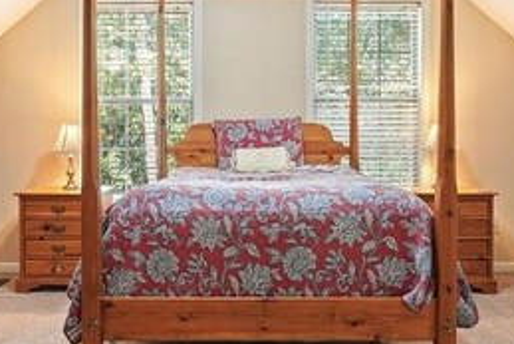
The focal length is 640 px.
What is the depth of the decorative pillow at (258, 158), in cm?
440.6
